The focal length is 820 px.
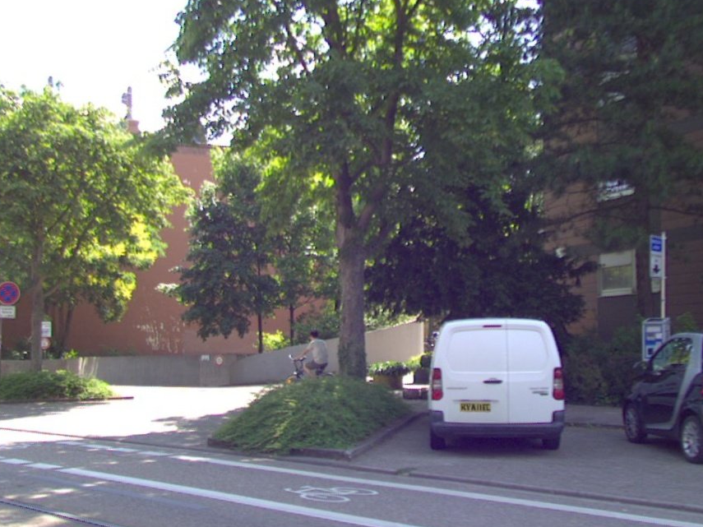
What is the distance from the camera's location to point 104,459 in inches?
414

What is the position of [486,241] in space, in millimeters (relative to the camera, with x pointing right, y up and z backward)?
(2999, 468, -18595)

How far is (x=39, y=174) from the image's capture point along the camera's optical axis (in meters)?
20.1

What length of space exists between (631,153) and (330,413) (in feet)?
27.5

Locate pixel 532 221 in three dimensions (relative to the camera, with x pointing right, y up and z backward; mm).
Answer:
(3926, 866, -18188)

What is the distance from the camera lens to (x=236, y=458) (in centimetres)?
1081

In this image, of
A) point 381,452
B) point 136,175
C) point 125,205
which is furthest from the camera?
point 125,205

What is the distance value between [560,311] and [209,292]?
20.6 m

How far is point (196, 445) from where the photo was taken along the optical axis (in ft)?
39.3

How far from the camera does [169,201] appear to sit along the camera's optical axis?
22.7 metres

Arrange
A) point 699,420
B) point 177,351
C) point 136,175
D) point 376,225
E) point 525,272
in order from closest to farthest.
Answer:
1. point 699,420
2. point 376,225
3. point 525,272
4. point 136,175
5. point 177,351

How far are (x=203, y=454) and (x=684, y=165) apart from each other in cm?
1170

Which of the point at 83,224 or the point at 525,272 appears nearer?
the point at 525,272

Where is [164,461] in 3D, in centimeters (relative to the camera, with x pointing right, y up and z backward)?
(-245, -252, -1047)

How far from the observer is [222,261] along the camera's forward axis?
113 feet

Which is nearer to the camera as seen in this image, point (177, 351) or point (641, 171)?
point (641, 171)

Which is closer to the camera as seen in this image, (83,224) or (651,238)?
(651,238)

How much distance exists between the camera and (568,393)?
409 inches

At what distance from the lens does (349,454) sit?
10.1m

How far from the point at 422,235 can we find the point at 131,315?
29.3 metres

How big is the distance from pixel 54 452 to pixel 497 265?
33.4 ft

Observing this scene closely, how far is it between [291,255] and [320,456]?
81.8 feet

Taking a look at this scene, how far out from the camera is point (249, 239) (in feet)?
120
